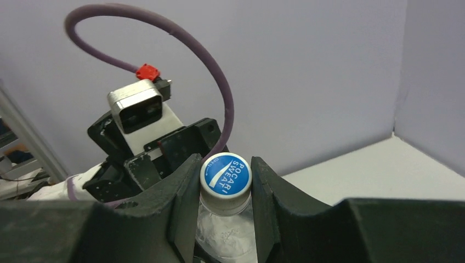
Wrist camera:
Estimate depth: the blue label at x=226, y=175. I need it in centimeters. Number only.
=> 13
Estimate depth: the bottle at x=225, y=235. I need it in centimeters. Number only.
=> 18
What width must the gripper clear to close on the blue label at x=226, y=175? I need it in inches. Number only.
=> 1
